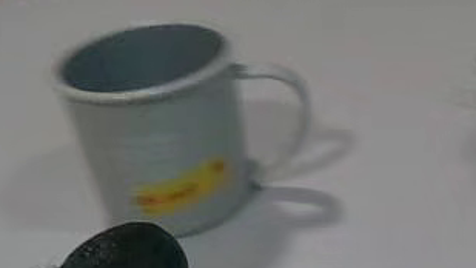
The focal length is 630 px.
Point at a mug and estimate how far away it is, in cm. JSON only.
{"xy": [165, 114], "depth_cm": 25.0}
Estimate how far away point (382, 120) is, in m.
0.370
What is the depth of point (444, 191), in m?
0.316
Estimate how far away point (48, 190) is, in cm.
33.4
